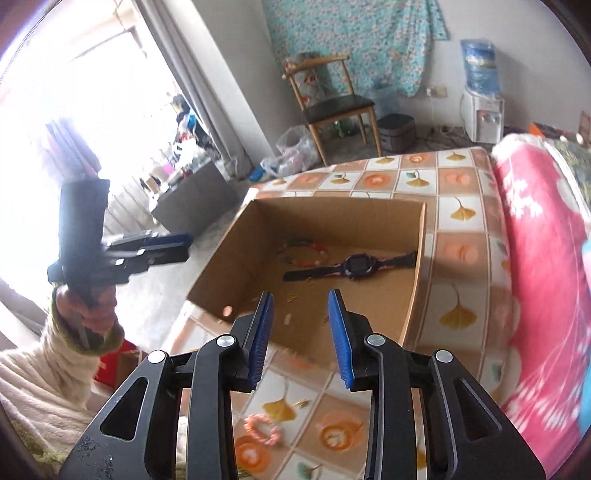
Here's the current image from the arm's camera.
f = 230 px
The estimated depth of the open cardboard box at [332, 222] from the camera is 37.0 cm.
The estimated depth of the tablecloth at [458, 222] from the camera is 33.2 cm.
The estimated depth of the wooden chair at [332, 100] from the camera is 125.1 cm.
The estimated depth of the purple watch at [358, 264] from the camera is 35.0 cm.
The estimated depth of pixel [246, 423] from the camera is 25.0 cm.
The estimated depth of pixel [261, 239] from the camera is 43.6 cm.
